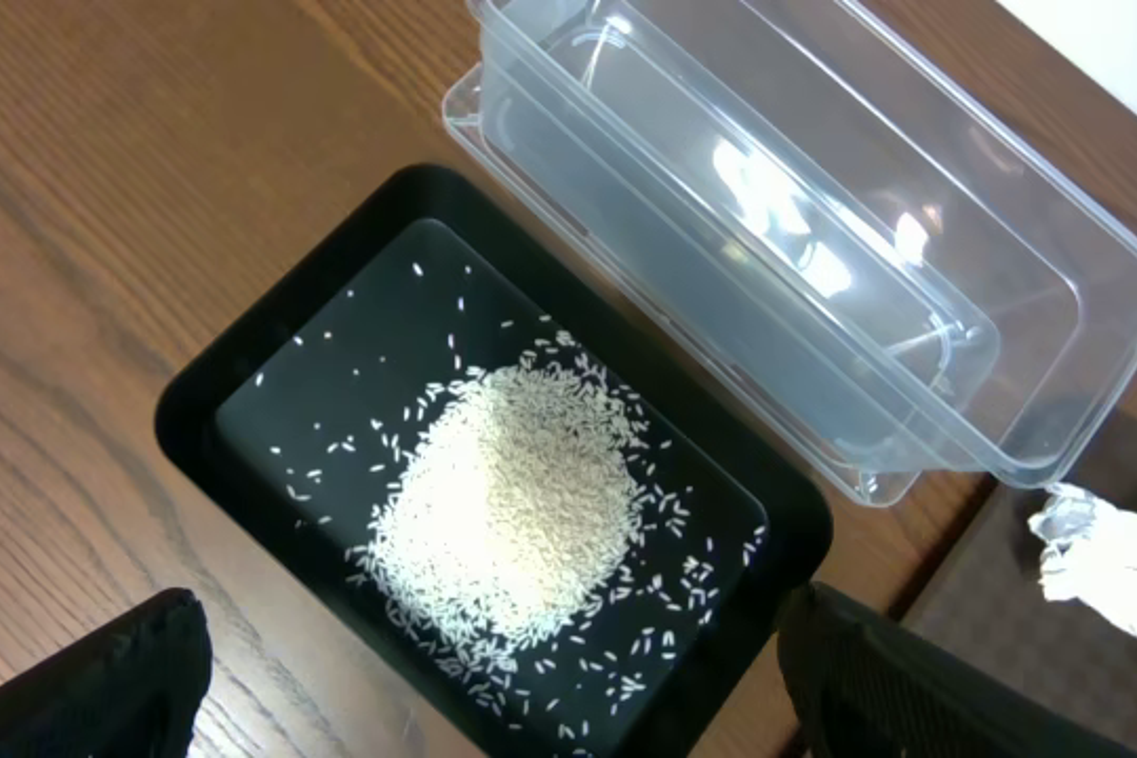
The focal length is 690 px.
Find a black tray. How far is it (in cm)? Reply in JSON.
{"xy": [266, 386], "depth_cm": 33.6}
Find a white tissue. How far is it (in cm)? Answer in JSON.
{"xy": [1100, 556], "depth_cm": 34.0}
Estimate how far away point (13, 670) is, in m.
0.30
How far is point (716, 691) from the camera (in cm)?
31.7
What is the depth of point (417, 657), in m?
0.32
